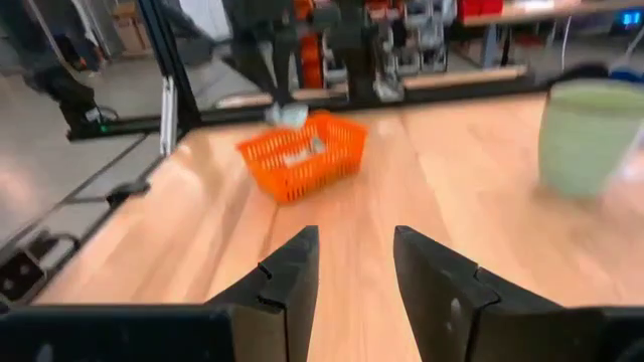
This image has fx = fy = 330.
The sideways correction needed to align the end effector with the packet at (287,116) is 2.2 in left.
